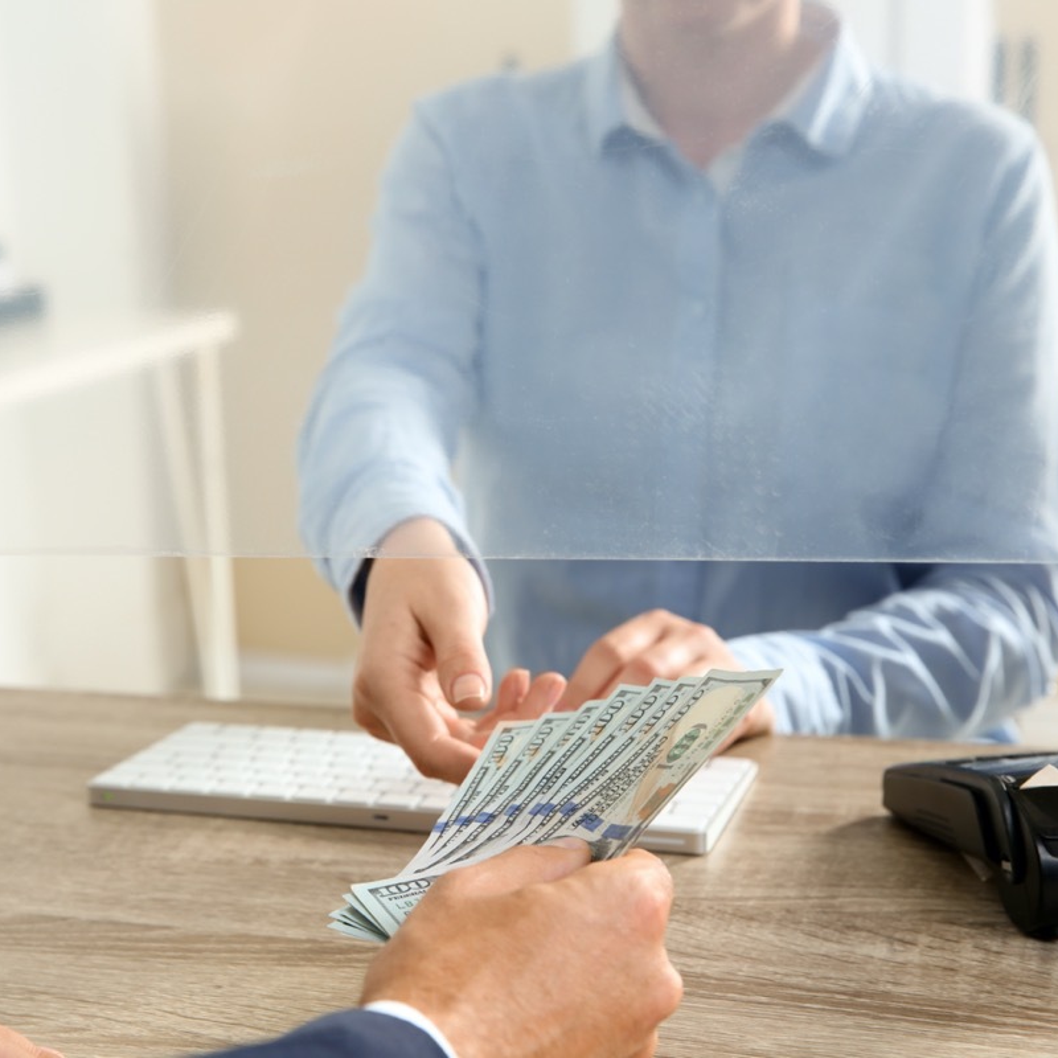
**Give me the longest visible dimension of the white computer keyboard at (x=355, y=780). Measure in millimeters.**
275

**Work out how far the white computer keyboard at (x=355, y=780) is from the camera's viewpoint. Measure in millimeters.**
1046

